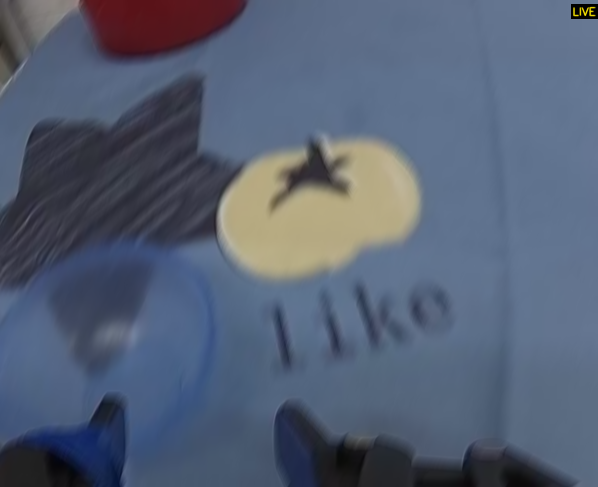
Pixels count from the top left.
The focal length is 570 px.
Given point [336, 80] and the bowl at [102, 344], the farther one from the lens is point [336, 80].
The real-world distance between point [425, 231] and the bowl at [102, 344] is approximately 16.4 cm.
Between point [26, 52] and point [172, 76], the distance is 31.5 cm.
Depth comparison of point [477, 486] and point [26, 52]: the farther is point [26, 52].
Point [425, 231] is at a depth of 27.7 cm.
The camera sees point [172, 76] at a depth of 41.0 cm.
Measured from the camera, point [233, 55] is 41.2 cm away.
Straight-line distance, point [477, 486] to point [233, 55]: 38.2 cm.
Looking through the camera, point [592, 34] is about 36.6 cm away.
